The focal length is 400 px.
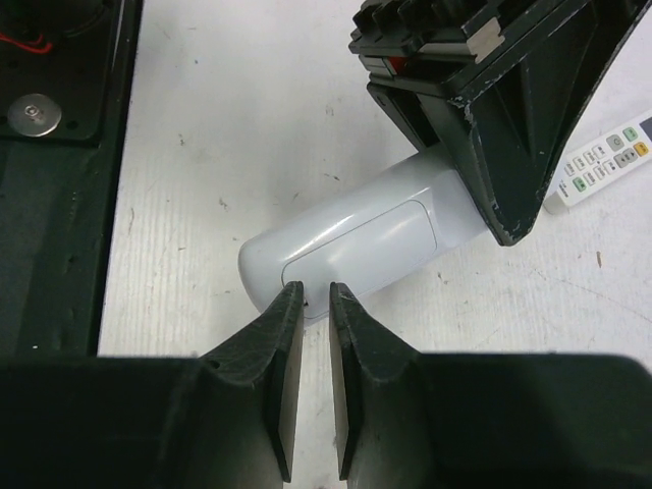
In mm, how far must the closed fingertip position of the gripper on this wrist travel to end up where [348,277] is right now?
15

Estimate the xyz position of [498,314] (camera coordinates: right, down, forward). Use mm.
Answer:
(121, 49, 276)

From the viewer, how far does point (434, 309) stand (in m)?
0.269

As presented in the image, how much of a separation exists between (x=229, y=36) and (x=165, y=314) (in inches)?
8.11

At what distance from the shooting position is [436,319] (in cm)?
26.8

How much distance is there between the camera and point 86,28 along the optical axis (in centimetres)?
26.6

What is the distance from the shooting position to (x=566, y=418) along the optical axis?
0.101 ft

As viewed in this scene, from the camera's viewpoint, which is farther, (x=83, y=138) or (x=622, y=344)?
(x=622, y=344)

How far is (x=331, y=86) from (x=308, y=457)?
0.253 m

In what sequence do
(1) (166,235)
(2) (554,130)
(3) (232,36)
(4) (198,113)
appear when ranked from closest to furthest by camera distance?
(2) (554,130) → (1) (166,235) → (4) (198,113) → (3) (232,36)

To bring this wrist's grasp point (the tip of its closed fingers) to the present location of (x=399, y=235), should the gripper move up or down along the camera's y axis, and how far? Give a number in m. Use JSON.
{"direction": "up", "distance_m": 0.022}

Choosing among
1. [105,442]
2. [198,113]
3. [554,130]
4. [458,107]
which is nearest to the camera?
[105,442]

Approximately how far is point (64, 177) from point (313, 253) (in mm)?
193

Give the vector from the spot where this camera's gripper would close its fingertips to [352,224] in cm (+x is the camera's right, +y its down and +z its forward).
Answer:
(1.4, -2.6, 0.3)

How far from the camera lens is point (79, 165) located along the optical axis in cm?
25.4

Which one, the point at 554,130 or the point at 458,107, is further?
the point at 554,130

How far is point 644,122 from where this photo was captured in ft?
1.036

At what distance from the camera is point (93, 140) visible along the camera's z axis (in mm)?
256

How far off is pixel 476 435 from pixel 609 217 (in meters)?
0.354

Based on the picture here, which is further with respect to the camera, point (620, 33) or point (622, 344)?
point (622, 344)

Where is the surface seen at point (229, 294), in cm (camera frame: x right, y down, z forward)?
(-5.9, 3.2, 25.0)

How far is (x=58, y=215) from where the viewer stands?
24.4 cm

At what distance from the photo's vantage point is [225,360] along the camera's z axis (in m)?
0.078

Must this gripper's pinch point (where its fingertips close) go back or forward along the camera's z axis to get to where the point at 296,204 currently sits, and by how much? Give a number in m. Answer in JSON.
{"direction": "forward", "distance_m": 0.123}

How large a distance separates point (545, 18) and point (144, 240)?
23.1cm

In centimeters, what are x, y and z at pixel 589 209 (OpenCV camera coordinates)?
(20.7, -2.6, 31.0)

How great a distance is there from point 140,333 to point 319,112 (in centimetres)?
19.1
